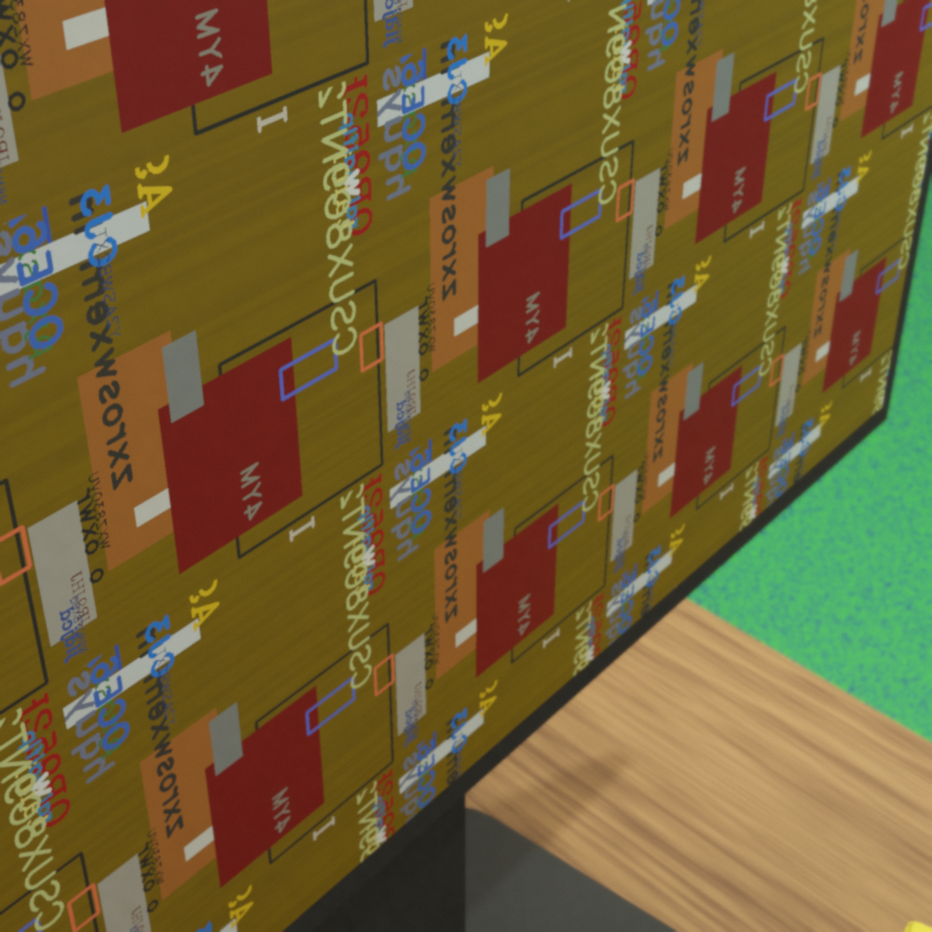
Q1. depth check: the spot at pixel (384, 325) vs the spot at pixel (473, 896), which is farther
A1. the spot at pixel (473, 896)

Q2. Where along the depth axis is the spot at pixel (292, 603), counting from the camera?
A2. roughly 38.9 cm

Q3. How long would a straight line from the spot at pixel (384, 325) to the spot at pixel (145, 28) be?
A3. roughly 10.7 cm

Q4. Determine whether the spot at pixel (482, 423) is positioned farther from the camera than the spot at pixel (145, 28).
A4. yes

